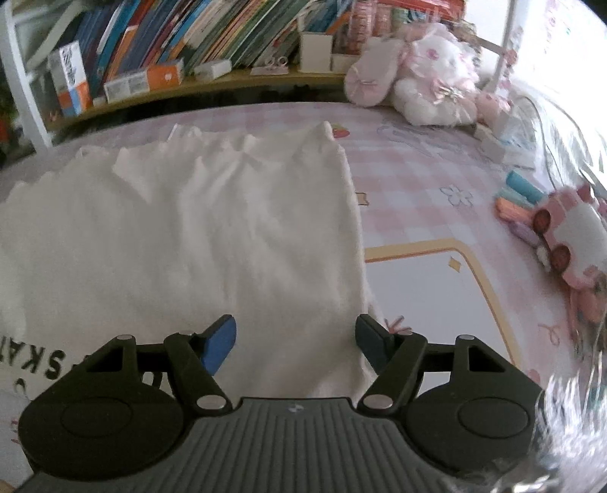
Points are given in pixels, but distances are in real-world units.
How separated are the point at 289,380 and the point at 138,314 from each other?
0.390 ft

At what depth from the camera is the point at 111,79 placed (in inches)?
14.41

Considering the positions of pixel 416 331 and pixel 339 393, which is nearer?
pixel 339 393

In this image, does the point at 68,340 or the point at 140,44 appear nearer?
the point at 68,340

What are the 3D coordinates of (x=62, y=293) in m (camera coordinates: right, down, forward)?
(-0.206, 0.036, 0.189)

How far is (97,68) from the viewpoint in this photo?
0.360 meters

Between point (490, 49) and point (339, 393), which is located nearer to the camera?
point (339, 393)

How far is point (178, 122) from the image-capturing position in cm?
37.1

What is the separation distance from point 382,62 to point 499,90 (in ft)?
0.928

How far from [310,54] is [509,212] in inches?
15.00

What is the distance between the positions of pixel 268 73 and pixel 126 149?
0.856 ft

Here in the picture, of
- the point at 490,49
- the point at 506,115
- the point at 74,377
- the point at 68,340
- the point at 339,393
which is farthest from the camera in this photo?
the point at 490,49

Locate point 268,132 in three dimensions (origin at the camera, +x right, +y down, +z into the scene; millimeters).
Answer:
(-32, -155, 340)

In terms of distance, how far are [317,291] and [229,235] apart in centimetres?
9.1

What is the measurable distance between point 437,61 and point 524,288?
0.334 meters

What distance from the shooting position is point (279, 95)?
609 millimetres

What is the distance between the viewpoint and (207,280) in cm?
20.2

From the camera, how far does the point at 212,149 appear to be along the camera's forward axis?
308mm

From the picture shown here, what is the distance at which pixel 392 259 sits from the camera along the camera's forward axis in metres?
0.220

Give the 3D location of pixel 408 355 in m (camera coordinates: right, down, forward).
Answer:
(0.035, 0.031, 0.076)

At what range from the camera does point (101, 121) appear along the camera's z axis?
459 millimetres

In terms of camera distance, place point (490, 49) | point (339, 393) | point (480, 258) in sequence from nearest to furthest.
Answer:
point (339, 393) → point (480, 258) → point (490, 49)

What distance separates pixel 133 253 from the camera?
21.8cm
